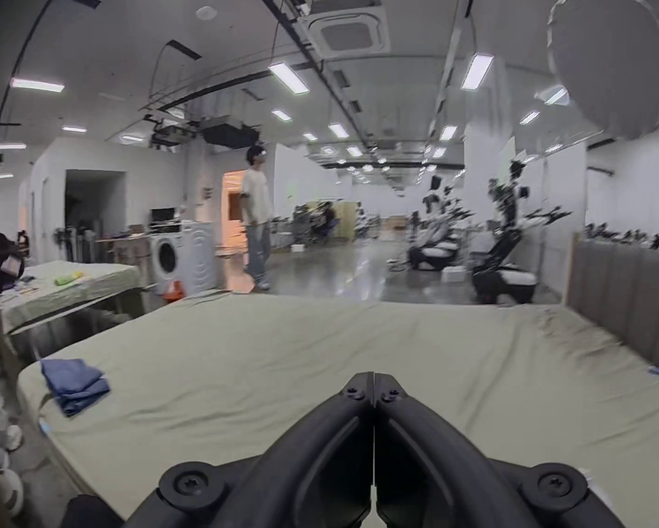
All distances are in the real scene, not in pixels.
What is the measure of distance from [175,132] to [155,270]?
551.7 centimetres

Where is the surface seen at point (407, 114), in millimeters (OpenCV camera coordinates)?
(2503, -5176, 7861)

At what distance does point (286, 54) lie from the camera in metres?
5.127

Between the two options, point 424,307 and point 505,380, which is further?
point 424,307

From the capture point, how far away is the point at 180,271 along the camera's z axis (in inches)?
107.54

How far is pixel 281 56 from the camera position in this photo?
5.242 m

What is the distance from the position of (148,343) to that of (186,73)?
8236 millimetres

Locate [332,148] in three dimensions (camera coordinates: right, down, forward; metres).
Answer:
(-0.009, -3.833, 8.275)

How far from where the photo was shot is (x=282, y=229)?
7299 mm

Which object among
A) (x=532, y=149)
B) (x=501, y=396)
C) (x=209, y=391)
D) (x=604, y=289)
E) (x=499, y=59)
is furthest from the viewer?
(x=532, y=149)

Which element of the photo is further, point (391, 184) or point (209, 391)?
point (391, 184)

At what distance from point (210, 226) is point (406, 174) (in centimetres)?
667.5

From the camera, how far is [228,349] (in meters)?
0.772

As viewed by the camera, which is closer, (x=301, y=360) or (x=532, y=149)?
(x=301, y=360)

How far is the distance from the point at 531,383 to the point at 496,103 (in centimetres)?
696.9

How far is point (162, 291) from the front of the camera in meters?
2.807

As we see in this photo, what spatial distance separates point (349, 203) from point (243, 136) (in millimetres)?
3707

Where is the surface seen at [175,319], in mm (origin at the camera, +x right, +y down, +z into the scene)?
(-668, 229, 1012)

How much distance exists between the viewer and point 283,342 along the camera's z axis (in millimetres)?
830

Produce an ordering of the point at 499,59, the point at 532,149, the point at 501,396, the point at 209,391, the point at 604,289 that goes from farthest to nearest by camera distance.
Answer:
the point at 532,149, the point at 499,59, the point at 604,289, the point at 209,391, the point at 501,396

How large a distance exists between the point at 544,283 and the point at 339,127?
23.727 ft

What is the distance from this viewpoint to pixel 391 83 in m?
6.569

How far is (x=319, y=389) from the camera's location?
0.570m
